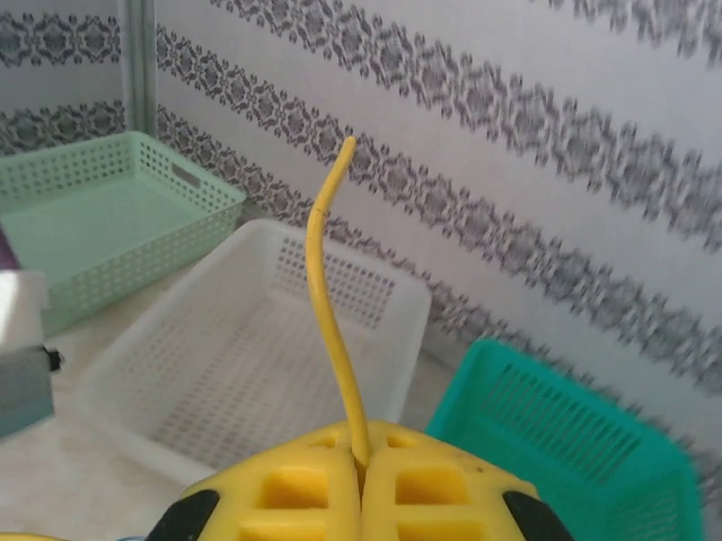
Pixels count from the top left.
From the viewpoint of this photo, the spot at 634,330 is 19.1 inches away.
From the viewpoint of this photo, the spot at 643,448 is 19.3 inches away.
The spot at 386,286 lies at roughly 23.5 inches from the camera.
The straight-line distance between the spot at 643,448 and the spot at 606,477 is 2.3 inches.
